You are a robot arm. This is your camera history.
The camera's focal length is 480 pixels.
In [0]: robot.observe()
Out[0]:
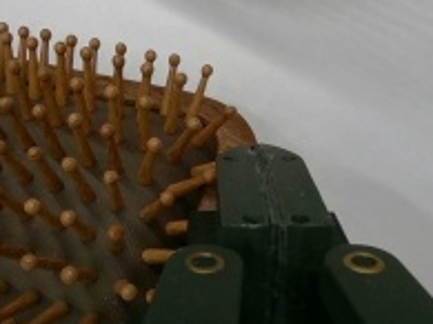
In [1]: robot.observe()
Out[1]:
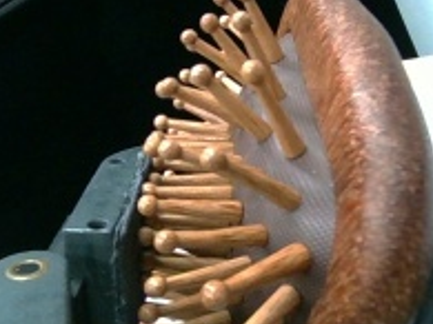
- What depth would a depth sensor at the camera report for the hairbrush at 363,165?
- It's 65 mm away.
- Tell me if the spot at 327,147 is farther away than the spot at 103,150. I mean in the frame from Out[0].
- yep
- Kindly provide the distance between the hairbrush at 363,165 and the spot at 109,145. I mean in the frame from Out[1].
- That's roughly 1292 mm.
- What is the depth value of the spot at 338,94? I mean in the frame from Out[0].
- The spot at 338,94 sits about 149 mm away.
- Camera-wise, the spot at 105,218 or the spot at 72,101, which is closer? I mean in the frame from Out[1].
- Should be the spot at 105,218.
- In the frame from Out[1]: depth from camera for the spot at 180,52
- The depth is 1408 mm.
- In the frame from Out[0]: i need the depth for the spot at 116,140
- Somewhere near 103 mm.
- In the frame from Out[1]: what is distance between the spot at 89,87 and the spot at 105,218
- Roughly 1255 mm.
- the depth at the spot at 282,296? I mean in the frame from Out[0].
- The camera is 77 mm from the spot at 282,296.
